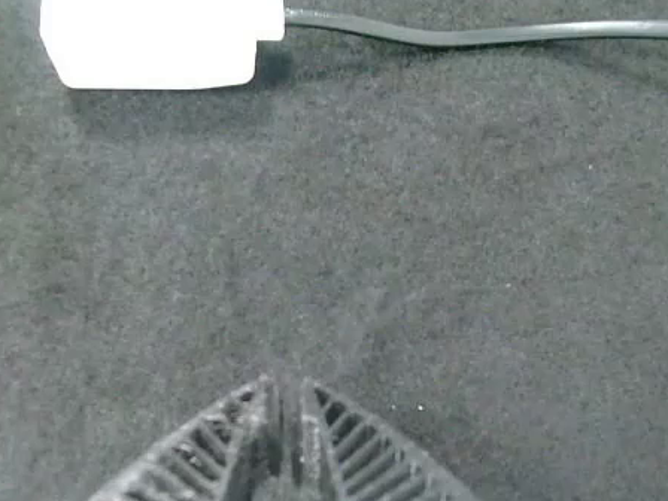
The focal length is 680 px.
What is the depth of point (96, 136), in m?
0.169
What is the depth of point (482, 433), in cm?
15.8
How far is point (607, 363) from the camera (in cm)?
16.5
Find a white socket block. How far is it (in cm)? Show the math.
Location: (127, 24)
Endpoints: (41, 23), (284, 23)
Span in the image = 284 - 41 = 243 px
Real span ≈ 5.5 cm
Depth = focal length * real span / span in the image = 680 * 5.5 / 243 = 15.4 cm
